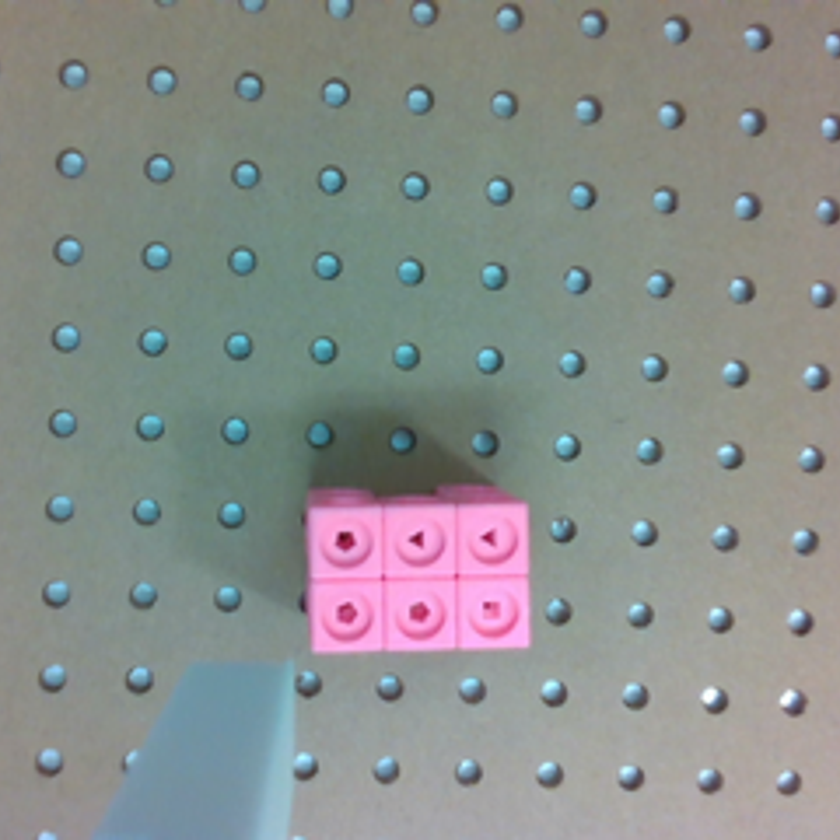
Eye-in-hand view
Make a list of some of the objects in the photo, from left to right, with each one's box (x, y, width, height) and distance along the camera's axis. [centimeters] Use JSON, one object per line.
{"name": "pink plastic block", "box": [304, 581, 81, 73], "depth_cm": 29.4}
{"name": "pink plastic block", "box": [304, 490, 78, 91], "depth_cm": 28.6}
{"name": "pink plastic block", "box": [382, 497, 73, 81], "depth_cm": 28.7}
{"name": "pink plastic block", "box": [385, 578, 73, 73], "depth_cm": 29.3}
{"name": "pink plastic block", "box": [455, 494, 73, 84], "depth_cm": 28.8}
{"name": "pink plastic block", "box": [458, 578, 74, 73], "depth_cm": 29.4}

